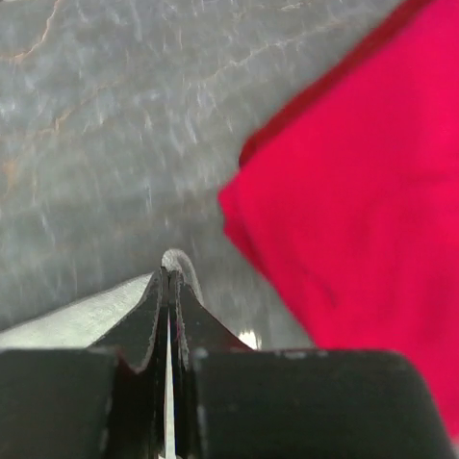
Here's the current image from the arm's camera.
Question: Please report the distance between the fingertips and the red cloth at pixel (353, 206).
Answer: Around 14.4cm to the red cloth at pixel (353, 206).

